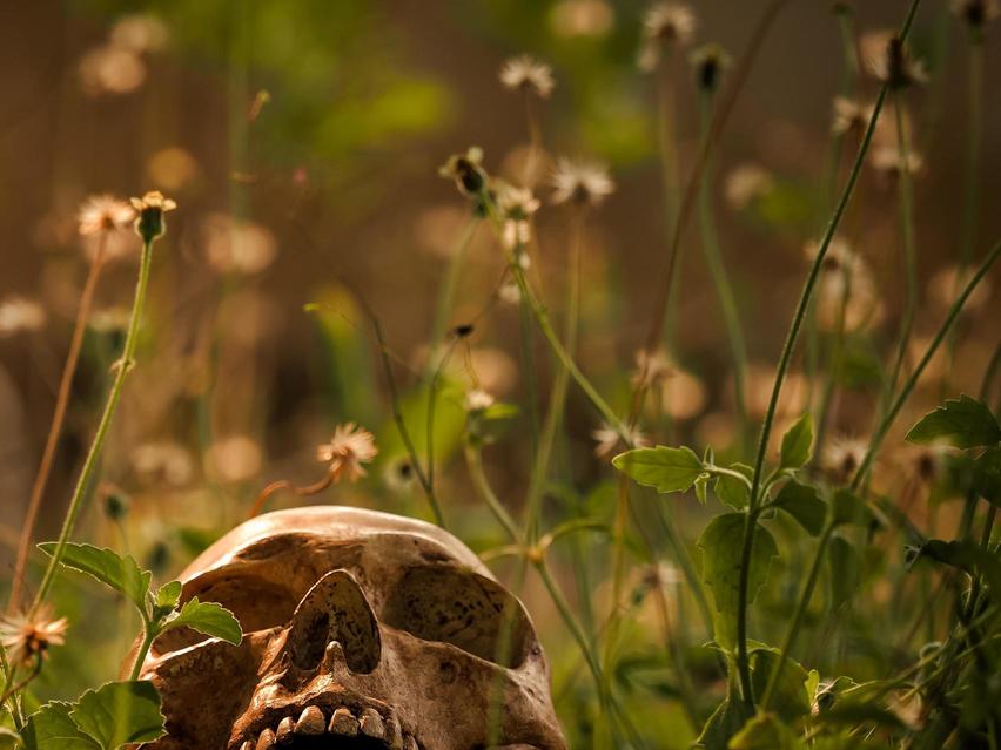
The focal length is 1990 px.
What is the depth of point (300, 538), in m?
0.64
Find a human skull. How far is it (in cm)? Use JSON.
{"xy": [350, 708], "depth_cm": 58.8}
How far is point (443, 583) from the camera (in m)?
0.65
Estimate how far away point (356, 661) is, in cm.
61.5
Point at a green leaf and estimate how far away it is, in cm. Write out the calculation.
Location: (730, 565)
Endpoints: (725, 648), (739, 511)
Apparent size = √((739 - 725)² + (648 - 511)²) = 138 px
True size ≈ 4.0 cm
Depth = focal length × true size / apparent size = 1990 × 4.0 / 138 = 57.7 cm
